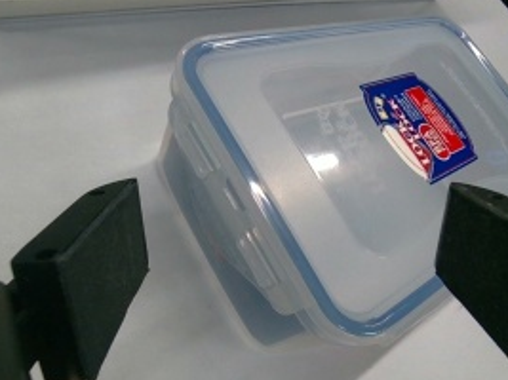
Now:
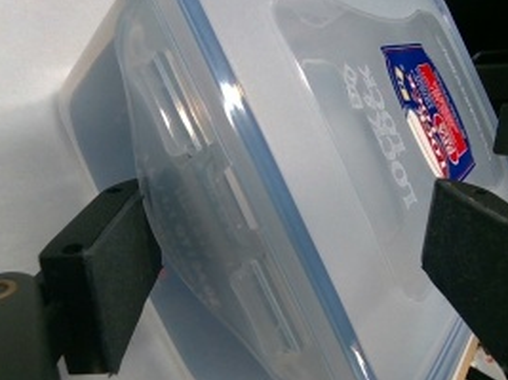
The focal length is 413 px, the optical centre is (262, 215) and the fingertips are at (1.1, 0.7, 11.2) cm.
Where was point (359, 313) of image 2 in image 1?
[320, 259]
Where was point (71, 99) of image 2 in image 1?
[163, 158]
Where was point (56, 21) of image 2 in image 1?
[157, 114]
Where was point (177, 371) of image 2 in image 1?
[242, 332]
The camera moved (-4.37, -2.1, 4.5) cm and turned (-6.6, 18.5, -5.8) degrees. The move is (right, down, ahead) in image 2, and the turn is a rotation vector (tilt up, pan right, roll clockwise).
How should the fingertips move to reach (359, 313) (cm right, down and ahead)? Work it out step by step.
Same point in image 1: (320, 259)
Lens distortion: small
With the camera's turn undone = (320, 259) rotated by (6.6, -18.5, 5.8) degrees = (183, 210)
Shift in x = 183 - 359 = -176 px
Pixels from centre = 183 - 262 = -79 px
Depth = (focal length * move right - pixels from centre * move ahead) / shift = (413 * (-4.37) - (-79) * 4.5) / (-176) = (-1804.81 - (-355.5)) / (-176) = -1449.31 / (-176) = 8.2 cm
Right of the camera = (x - centre x) * depth / focal length = (359 - 262) * 8.2 / 413 = 1.9 cm
Down from the camera = (y - centre y) * depth / focal length = (313 - 215) * 8.2 / 413 = 1.9 cm
From the fingertips = (right, down, depth) - fingertips = (1.9, 1.9, 8.2) - (1.1, 0.7, 11.2) = (0.8, 1.2, -3.0) cm
Between the fingers? maybe
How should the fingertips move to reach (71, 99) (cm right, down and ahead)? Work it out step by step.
Same point in image 1: (163, 158)
Lens distortion: small
With the camera's turn undone = (163, 158) rotated by (6.6, -18.5, 5.8) degrees = (10, 77)
Shift in x = 10 - 71 = -61 px
Pixels from centre = 10 - 262 = -252 px
Depth = (focal length * move right - pixels from centre * move ahead) / shift = (413 * (-4.37) - (-252) * 4.5) / (-61) = (-1804.81 - (-1134)) / (-61) = -670.81 / (-61) = 11.0 cm
Right of the camera = (x - centre x) * depth / focal length = (71 - 262) * 11.0 / 413 = -5.1 cm
Down from the camera = (y - centre y) * depth / focal length = (99 - 215) * 11.0 / 413 = -3.1 cm
From the fingertips = (right, down, depth) - fingertips = (-5.1, -3.1, 11.0) - (1.1, 0.7, 11.2) = (-6.2, -3.8, -0.2) cm
Between the fingers? no
